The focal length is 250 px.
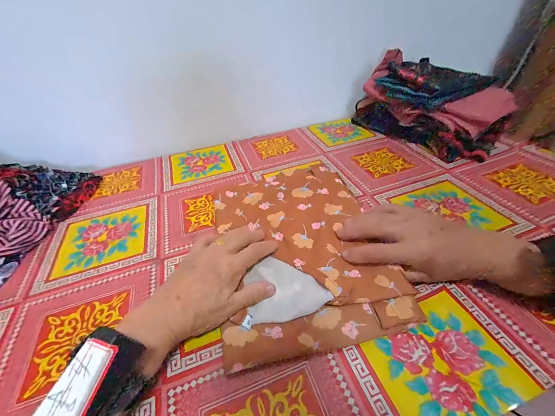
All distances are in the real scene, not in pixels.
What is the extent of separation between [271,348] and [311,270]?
92 millimetres

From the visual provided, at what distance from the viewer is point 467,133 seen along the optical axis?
418 millimetres

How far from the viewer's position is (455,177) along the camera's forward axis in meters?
0.413

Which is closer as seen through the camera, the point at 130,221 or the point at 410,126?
the point at 130,221

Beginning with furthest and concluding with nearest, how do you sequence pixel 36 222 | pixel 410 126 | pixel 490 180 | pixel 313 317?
pixel 410 126
pixel 490 180
pixel 36 222
pixel 313 317

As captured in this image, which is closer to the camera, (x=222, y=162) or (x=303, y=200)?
(x=303, y=200)

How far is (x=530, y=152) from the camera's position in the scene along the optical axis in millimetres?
446

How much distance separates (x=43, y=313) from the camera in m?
0.282

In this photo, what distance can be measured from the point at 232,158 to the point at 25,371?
15.83 inches

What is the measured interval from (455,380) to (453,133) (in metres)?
0.391

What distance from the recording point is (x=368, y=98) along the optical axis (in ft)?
1.777

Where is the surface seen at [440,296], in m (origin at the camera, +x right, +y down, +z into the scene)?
(0.175, 0.096, 0.264)

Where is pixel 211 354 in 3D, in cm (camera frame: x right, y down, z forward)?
(-6.5, 14.5, 24.2)

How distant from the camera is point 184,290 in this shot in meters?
0.236

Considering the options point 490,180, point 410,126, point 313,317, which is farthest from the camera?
point 410,126

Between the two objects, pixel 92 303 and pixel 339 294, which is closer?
pixel 339 294

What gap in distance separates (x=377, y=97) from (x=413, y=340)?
46.9 cm

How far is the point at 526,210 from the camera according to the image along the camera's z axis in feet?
1.139

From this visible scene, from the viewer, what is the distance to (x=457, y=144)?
0.439 meters

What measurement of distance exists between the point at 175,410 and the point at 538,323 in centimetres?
34.6

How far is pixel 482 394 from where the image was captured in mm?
202

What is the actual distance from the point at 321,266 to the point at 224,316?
0.392 ft

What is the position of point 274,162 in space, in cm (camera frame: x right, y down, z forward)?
(-0.6, -9.0, 48.5)
